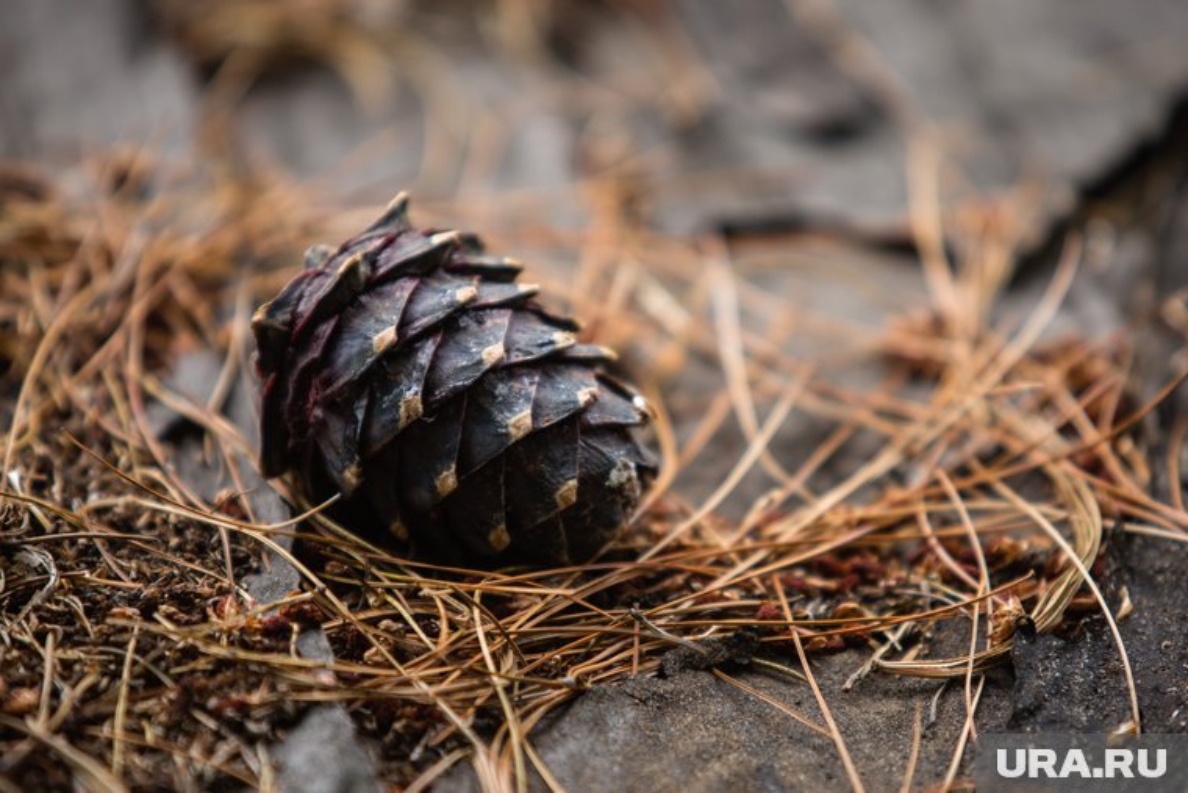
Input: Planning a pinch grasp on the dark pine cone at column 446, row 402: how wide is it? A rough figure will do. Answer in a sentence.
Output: A gripper closing on the dark pine cone at column 446, row 402 needs an opening of about 46 mm.
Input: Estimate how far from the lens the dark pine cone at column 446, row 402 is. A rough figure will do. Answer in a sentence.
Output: Looking through the camera, the dark pine cone at column 446, row 402 is about 219 mm away.
